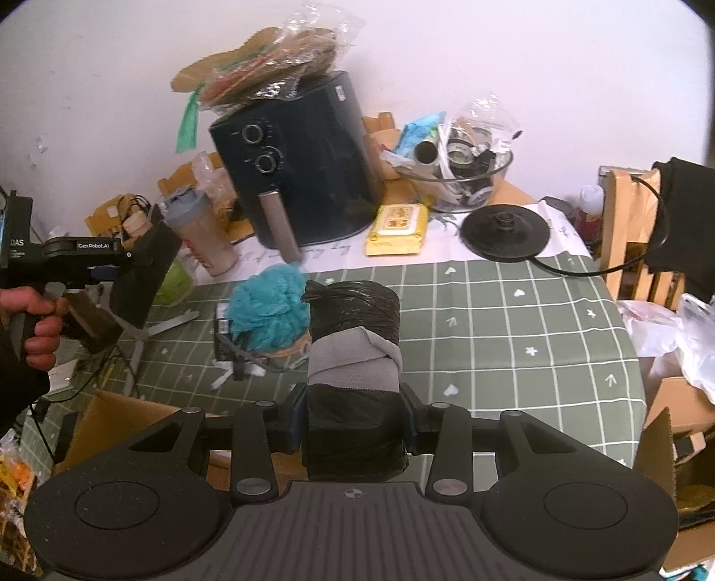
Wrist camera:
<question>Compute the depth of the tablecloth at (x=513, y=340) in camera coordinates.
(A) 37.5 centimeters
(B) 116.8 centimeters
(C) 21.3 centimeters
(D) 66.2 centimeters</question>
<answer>A</answer>
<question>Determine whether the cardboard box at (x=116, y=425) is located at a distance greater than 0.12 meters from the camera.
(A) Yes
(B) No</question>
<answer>A</answer>
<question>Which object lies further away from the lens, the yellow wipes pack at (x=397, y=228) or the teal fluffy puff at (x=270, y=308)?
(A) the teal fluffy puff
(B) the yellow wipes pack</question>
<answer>B</answer>
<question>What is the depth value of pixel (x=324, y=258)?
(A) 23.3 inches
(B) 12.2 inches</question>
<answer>A</answer>
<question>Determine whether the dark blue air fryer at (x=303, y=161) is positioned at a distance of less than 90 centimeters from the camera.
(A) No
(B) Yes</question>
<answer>B</answer>
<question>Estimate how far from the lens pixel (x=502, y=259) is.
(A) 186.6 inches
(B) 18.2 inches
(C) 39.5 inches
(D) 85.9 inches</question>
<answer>B</answer>
